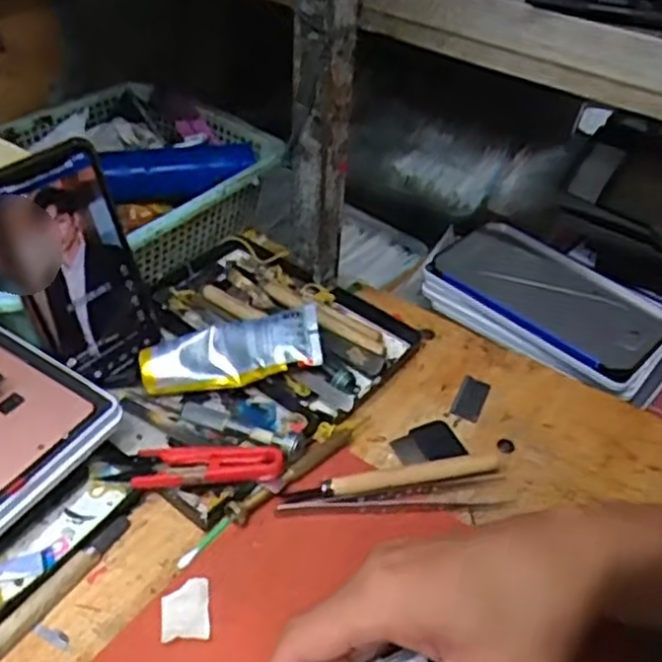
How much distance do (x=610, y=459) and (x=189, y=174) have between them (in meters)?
0.35

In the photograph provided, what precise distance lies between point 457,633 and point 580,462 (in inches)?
8.16

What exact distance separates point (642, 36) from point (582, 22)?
0.101ft

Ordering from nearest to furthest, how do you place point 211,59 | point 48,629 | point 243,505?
point 48,629, point 243,505, point 211,59

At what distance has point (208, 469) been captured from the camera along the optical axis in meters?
0.40

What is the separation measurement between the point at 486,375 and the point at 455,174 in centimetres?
38.3

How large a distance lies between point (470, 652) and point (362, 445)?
0.610 ft

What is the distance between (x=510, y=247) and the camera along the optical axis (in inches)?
23.60

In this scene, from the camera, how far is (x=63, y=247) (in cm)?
42.4

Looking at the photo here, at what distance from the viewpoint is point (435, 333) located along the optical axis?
20.81 inches

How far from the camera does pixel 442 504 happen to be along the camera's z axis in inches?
16.40

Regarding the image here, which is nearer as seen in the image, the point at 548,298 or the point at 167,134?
the point at 548,298

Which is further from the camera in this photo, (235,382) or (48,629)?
(235,382)

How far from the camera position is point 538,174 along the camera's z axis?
76.6 centimetres

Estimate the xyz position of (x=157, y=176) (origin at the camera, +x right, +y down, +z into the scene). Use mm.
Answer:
(-128, -114, 537)

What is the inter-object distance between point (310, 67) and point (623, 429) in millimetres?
302

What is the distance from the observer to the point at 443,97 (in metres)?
0.81

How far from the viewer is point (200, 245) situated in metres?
0.55

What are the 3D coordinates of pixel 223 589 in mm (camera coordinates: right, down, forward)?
(-55, 132, 376)

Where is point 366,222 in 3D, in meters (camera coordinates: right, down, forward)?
(0.038, -0.116, 0.778)

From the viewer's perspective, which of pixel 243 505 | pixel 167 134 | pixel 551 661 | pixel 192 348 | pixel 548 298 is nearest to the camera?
pixel 551 661

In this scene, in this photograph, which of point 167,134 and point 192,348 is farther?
point 167,134

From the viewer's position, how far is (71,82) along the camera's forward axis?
579 millimetres
